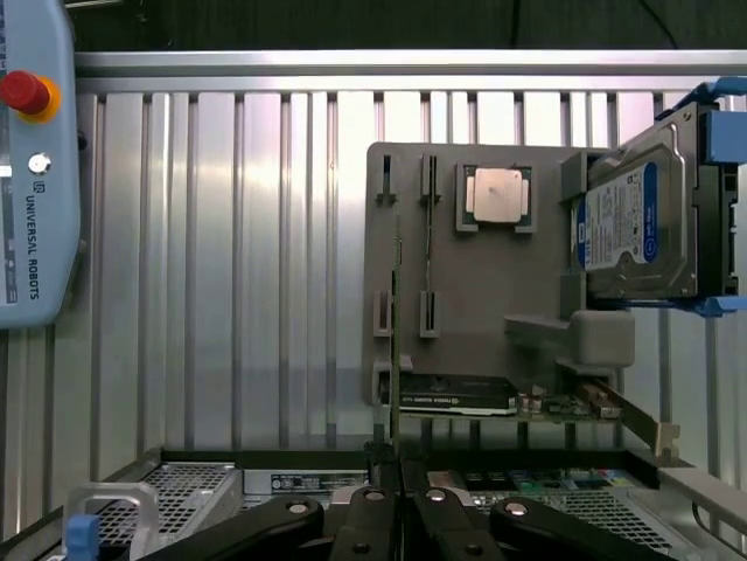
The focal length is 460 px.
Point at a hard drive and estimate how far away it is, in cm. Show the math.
Pixel: (651, 239)
Edge pixels: (653, 127), (653, 299)
Span in pixels = 299 - 127 = 172 px
Real span ≈ 10.1 cm
Distance from the camera = focal length · real span / span in pixels = 460 · 10.1 / 172 = 27.0 cm
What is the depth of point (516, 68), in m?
0.40
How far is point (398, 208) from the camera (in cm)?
37.9
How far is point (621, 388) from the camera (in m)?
0.38
